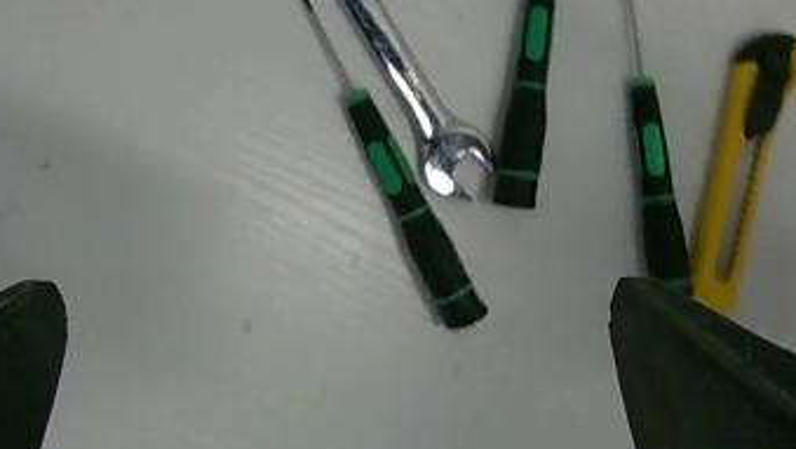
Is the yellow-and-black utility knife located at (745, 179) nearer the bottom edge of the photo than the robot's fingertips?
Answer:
no
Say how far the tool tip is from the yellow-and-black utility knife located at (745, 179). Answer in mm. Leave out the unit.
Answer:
296
